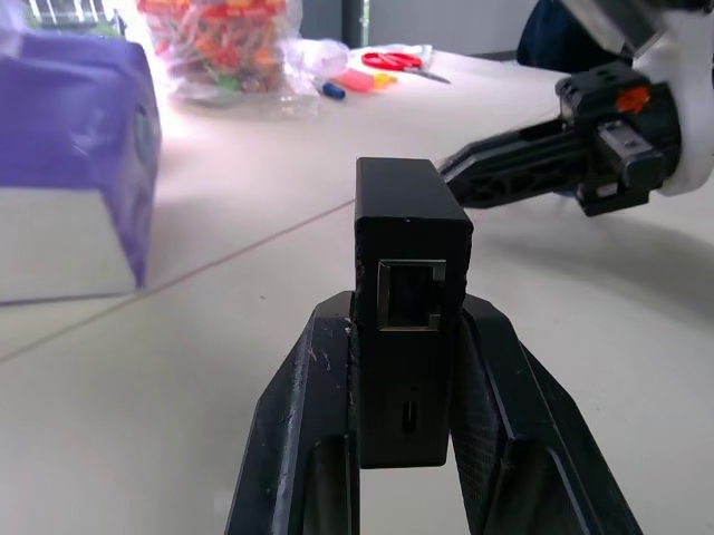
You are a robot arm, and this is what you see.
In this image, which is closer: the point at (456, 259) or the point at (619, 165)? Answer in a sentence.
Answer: Looking at the point at (456, 259) and the point at (619, 165), the camera sits closer to the point at (456, 259).
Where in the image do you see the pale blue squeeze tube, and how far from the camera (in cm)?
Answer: This image doesn't seem to have a pale blue squeeze tube in it.
